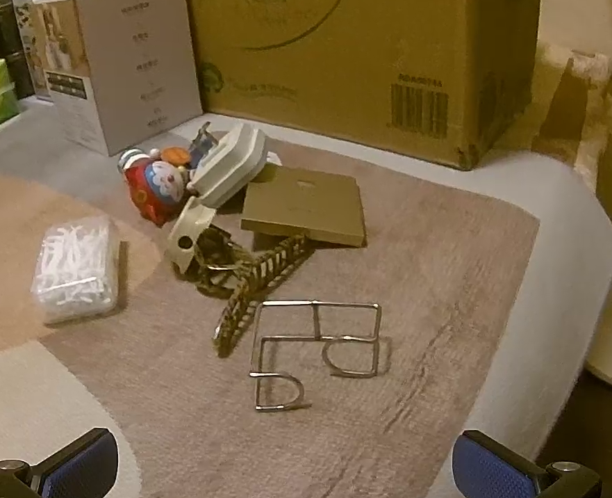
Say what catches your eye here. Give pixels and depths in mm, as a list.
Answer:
- flat tan card (308, 208): 377 mm
- large cardboard carton (342, 10): 425 mm

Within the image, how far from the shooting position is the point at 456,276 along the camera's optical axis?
0.33 meters

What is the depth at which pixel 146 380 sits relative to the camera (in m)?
0.28

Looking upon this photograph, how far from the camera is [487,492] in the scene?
0.328 feet

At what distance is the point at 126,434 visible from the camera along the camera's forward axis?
0.809ft

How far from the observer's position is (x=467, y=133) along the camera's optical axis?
42.7 cm

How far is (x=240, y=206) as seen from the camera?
1.359 feet

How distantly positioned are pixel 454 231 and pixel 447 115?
117mm

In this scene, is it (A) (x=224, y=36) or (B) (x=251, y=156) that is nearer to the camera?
(B) (x=251, y=156)

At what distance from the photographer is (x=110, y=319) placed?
31.7cm

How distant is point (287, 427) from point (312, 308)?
87 mm

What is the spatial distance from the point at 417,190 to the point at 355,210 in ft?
0.22

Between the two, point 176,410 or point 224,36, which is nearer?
point 176,410

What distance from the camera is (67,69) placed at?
48.7 cm

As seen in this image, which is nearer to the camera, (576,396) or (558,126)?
(558,126)

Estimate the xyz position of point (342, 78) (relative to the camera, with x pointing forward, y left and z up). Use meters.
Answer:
(0.466, -0.035, 0.160)

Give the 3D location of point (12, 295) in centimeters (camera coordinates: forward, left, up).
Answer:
(34.2, 21.8, -3.0)

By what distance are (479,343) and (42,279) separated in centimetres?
27.8
